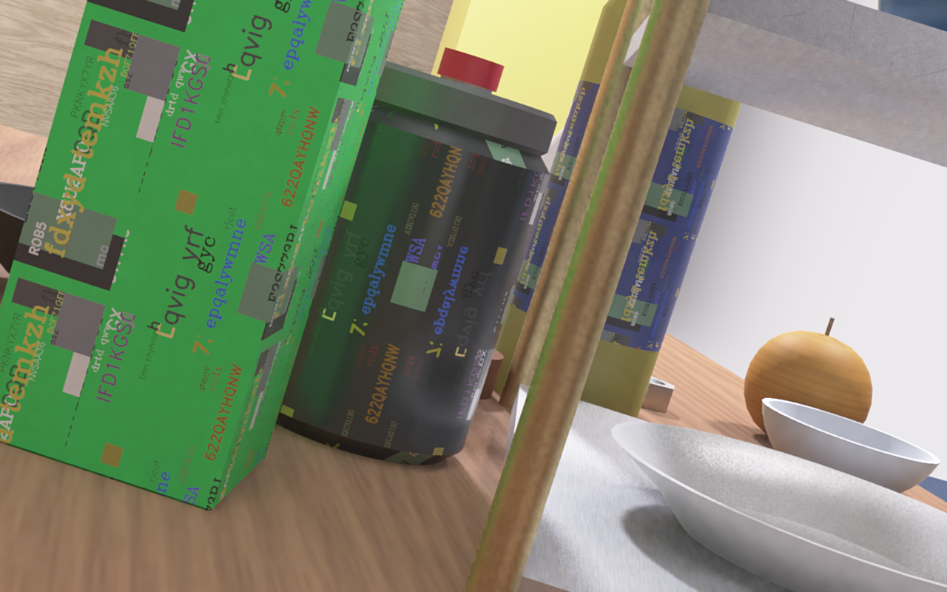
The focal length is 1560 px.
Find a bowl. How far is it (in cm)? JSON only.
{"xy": [843, 450], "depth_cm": 72.7}
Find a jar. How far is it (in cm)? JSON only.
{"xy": [419, 270], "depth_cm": 51.0}
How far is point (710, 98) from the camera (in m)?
0.71
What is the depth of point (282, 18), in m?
0.40
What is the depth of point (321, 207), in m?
0.43
